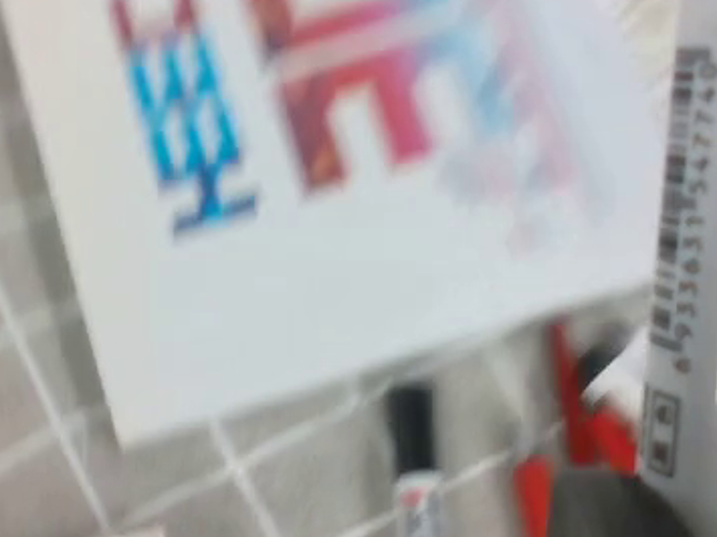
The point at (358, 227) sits 16.9 inches from the camera.
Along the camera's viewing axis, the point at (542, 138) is 17.3 inches out.
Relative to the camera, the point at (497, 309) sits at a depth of 16.6 inches.
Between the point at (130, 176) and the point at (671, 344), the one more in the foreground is the point at (671, 344).
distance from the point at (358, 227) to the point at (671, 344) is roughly 12.6 inches
